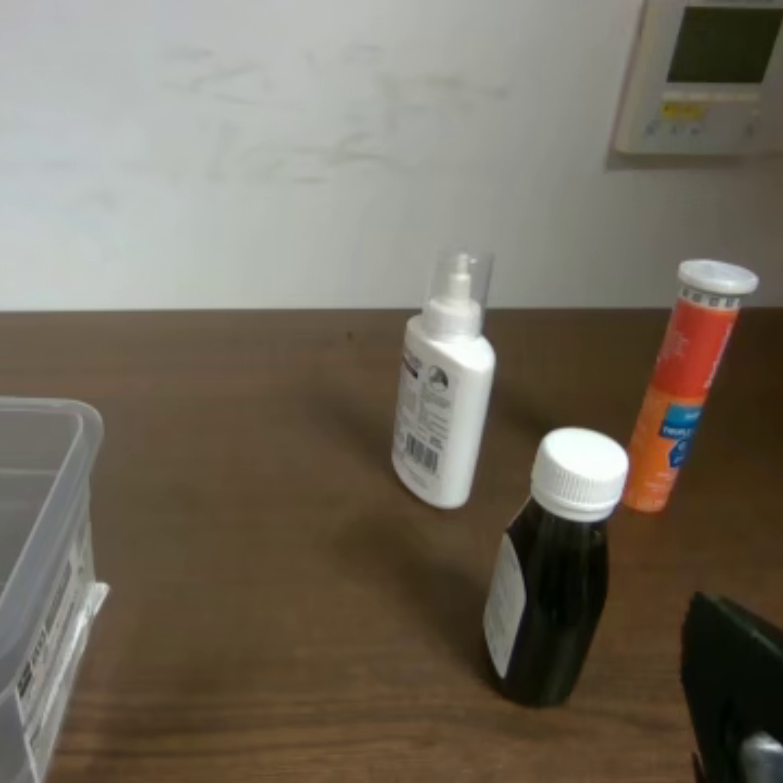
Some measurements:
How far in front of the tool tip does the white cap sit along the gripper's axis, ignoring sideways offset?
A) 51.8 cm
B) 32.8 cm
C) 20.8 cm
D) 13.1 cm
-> D) 13.1 cm
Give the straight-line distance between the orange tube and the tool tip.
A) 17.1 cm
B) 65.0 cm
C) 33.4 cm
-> C) 33.4 cm
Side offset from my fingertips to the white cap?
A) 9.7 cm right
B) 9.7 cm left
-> A) 9.7 cm right
